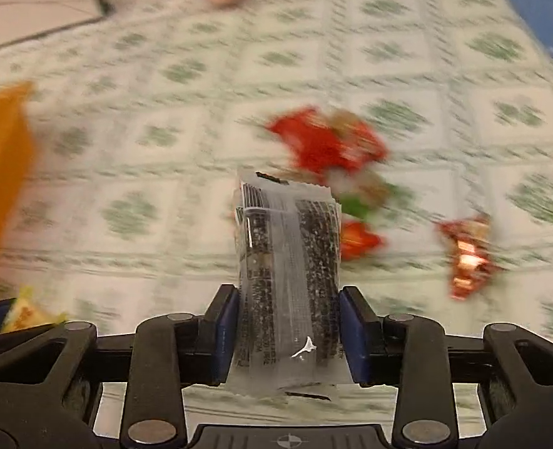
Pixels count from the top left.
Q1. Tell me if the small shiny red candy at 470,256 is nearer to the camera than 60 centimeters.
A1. Yes

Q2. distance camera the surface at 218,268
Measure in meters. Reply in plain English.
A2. In camera coordinates, the surface at 218,268 has a depth of 0.309 meters.

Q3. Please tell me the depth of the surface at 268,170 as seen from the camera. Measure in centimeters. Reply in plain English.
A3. The depth of the surface at 268,170 is 35.2 centimeters.

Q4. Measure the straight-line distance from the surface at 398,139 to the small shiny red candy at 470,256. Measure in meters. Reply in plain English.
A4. The distance separating the surface at 398,139 and the small shiny red candy at 470,256 is roughly 0.122 meters.

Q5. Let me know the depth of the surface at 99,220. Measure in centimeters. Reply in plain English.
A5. The surface at 99,220 appears at a camera distance of 35.9 centimeters.

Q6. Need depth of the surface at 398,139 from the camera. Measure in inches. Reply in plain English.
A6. The z-distance from the camera to the surface at 398,139 is 13.5 inches.

